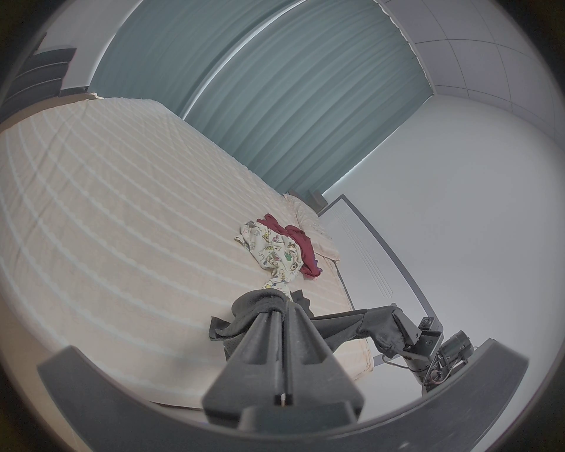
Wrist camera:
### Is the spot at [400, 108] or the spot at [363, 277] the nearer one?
The spot at [363, 277]

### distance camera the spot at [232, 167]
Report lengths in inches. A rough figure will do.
41 inches

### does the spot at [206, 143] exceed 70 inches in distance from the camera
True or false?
False

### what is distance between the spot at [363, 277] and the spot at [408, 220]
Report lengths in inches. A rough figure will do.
21 inches

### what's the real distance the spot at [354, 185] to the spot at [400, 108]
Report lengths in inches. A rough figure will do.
49 inches

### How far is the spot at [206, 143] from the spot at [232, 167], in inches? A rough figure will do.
12 inches

